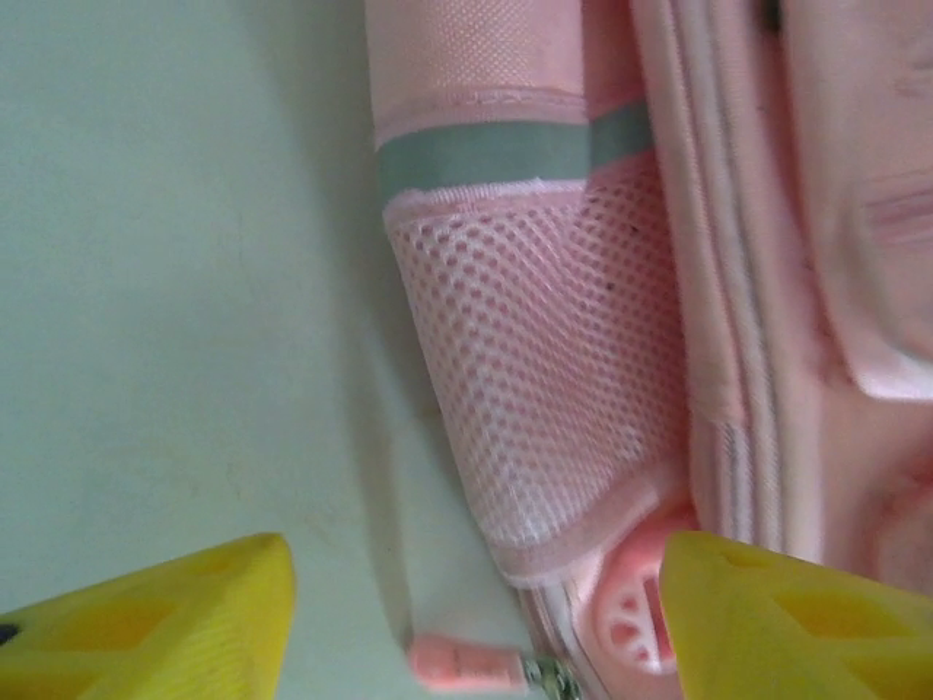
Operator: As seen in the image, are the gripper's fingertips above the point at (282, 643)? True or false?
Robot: True.
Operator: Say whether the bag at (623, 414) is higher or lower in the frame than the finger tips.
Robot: Higher.
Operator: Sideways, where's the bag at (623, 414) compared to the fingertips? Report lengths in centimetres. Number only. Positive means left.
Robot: -3.1
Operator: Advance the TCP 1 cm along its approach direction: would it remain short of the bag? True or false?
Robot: True.
